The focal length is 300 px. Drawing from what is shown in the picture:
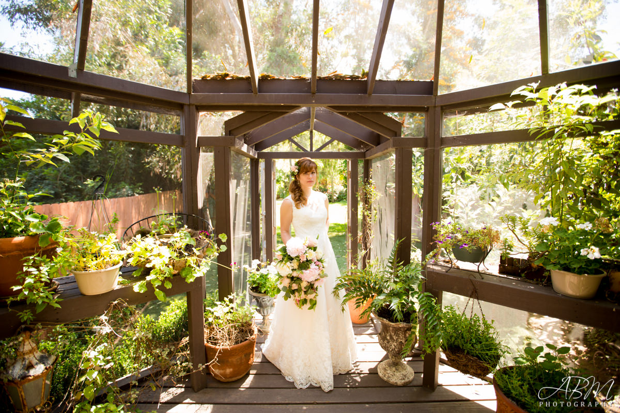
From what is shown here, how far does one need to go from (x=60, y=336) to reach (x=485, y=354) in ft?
8.79

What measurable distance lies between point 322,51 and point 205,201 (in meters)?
1.77

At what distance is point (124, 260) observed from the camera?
7.58 ft

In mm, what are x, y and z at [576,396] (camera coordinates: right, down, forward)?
(1525, 1087, 1704)

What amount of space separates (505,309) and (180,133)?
318cm

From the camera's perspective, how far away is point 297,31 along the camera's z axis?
8.51 feet

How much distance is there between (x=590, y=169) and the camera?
177 cm

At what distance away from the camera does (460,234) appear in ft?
7.31

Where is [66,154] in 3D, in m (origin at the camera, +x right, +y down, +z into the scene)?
(-1.75, -0.38, 2.14)

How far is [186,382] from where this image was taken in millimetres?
2543

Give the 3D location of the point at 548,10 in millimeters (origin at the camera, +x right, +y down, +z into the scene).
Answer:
(1641, -1350, 2049)

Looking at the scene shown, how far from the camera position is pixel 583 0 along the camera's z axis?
1936 millimetres

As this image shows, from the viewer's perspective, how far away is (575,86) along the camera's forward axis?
1677mm

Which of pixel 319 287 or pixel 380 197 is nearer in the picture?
pixel 319 287

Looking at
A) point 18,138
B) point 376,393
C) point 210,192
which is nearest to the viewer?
point 18,138

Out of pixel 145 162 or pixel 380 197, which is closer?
pixel 145 162

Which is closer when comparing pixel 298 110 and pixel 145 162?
pixel 145 162

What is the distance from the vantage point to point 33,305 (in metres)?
1.62

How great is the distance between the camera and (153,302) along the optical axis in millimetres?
2756

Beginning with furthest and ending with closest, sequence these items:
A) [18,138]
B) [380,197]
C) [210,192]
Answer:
[380,197] > [210,192] > [18,138]

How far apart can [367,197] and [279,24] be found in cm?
240

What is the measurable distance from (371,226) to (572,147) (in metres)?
2.38

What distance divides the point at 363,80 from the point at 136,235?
89.7 inches
